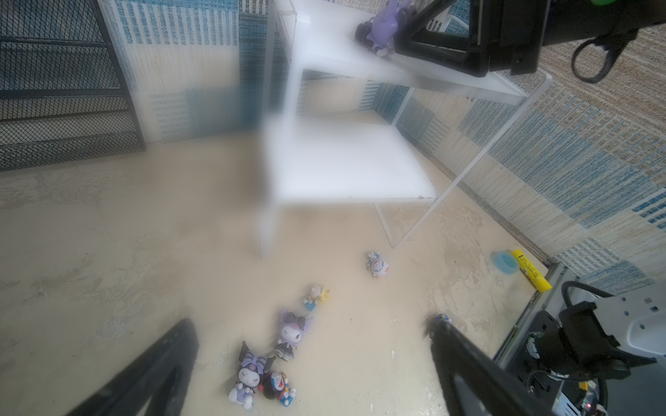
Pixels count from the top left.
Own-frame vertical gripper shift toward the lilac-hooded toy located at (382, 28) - up
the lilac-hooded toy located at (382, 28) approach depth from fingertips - 7.6 in
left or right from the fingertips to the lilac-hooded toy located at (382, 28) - right
